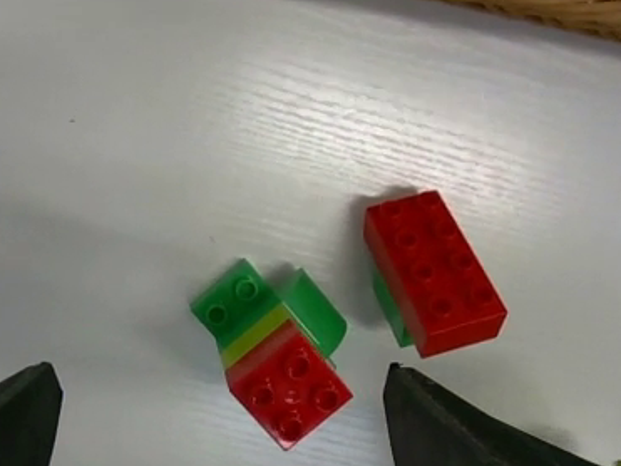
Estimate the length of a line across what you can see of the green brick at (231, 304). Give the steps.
Physical size ≈ 3.1 cm
Opposite edges: (205, 326), (263, 278)
Size in the image = √((263 - 205)² + (326 - 278)²) = 75 px
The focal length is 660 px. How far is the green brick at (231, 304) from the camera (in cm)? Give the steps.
Depth = focal length × physical size / size in the image = 660 × 3.1 / 75 = 27.3 cm
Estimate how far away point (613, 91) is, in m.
0.282
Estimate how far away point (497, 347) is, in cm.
30.7
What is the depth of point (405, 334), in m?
0.266
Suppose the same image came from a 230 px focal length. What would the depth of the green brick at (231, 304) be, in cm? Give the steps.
Depth = focal length × physical size / size in the image = 230 × 3.1 / 75 = 9.5 cm
